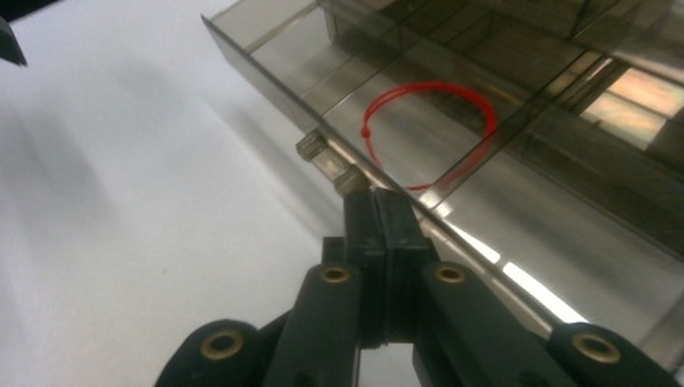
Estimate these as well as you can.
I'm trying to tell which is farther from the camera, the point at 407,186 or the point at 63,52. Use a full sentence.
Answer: Between the point at 407,186 and the point at 63,52, the object deeper in the scene is the point at 63,52.
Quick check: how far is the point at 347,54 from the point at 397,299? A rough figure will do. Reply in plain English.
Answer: Straight-line distance, the point at 347,54 to the point at 397,299: 20 cm.
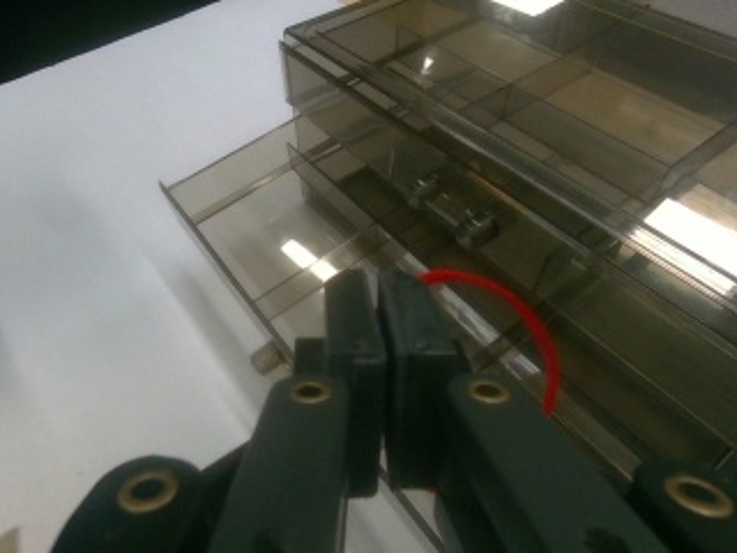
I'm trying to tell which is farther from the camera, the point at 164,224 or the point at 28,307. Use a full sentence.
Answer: Between the point at 164,224 and the point at 28,307, the object deeper in the scene is the point at 164,224.
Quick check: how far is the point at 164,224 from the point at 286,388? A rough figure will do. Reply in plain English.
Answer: Straight-line distance, the point at 164,224 to the point at 286,388: 25 cm.
